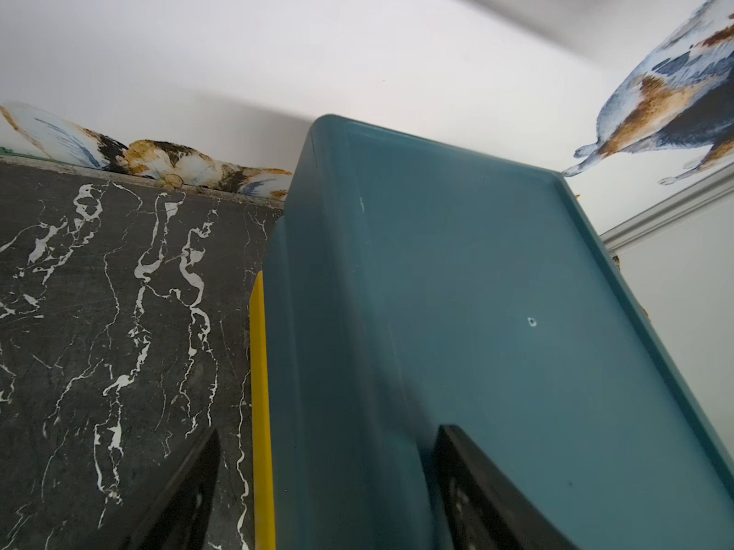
(1) In terms of distance from the camera, does pixel (448, 377) exceed pixel (527, 142)?
[A] Yes
[B] No
Solution: [B] No
(2) What's the distance from my viewpoint to pixel (402, 134)?
[A] 0.167 meters
[B] 0.036 meters
[C] 0.077 meters
Solution: [A] 0.167 meters
(3) whats closer to the camera pixel (565, 323) or pixel (65, 169)
[A] pixel (565, 323)
[B] pixel (65, 169)
Solution: [A] pixel (565, 323)
(4) Which sits further from the lens, pixel (521, 480) or pixel (630, 87)?
[A] pixel (521, 480)
[B] pixel (630, 87)
Solution: [B] pixel (630, 87)
